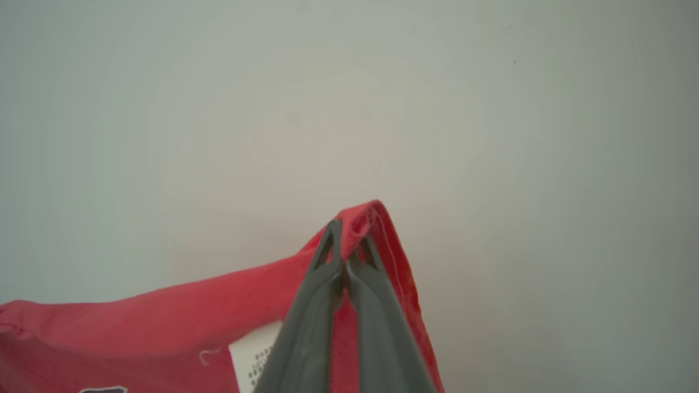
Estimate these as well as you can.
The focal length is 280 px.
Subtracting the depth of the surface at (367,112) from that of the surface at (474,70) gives -4.7 cm.
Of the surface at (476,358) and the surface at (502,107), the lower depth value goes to the surface at (502,107).
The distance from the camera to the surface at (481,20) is 28.0 cm.
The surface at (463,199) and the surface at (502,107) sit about 8.8 cm from each other.
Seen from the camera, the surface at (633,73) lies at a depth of 20.7 cm.
